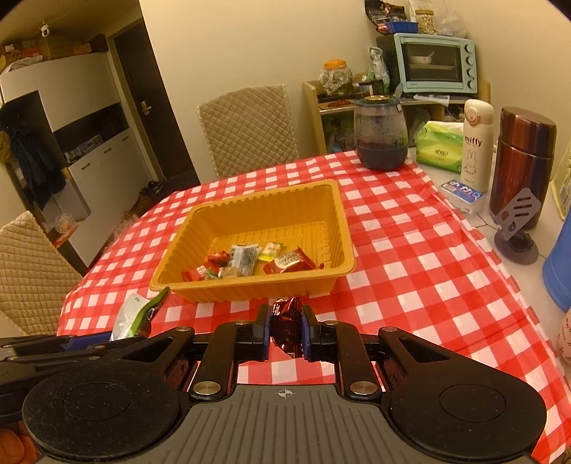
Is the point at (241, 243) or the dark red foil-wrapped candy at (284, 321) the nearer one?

the dark red foil-wrapped candy at (284, 321)

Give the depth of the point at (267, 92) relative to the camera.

107.6 centimetres

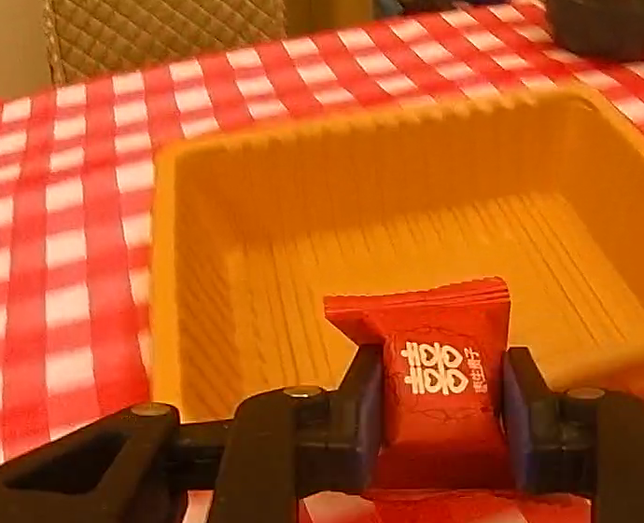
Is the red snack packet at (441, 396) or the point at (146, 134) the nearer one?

the red snack packet at (441, 396)

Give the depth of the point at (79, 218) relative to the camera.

45.3 centimetres

